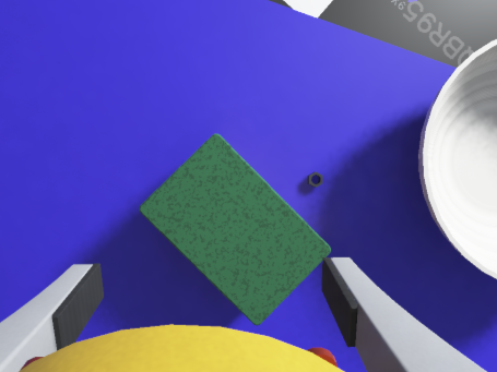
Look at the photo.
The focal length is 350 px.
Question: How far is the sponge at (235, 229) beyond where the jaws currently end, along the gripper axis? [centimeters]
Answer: 9.5 centimeters along the approach axis.

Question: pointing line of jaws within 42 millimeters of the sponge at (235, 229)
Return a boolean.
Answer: true

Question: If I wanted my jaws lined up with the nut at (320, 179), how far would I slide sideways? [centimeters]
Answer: For the nut at (320, 179): 6.8 centimeters right.

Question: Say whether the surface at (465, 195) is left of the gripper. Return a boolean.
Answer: false

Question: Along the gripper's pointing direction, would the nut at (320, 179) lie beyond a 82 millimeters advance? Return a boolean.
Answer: true

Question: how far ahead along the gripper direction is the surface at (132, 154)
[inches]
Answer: 5.5 inches in the pointing direction.

